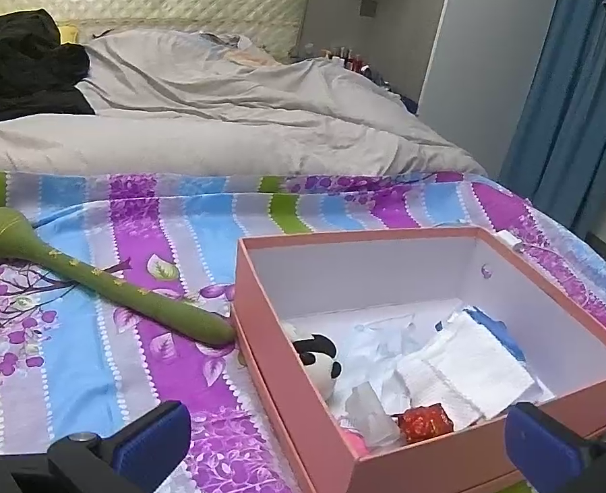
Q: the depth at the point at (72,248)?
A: 67 cm
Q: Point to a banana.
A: banana not found
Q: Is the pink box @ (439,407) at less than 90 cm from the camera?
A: yes
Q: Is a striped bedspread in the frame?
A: yes
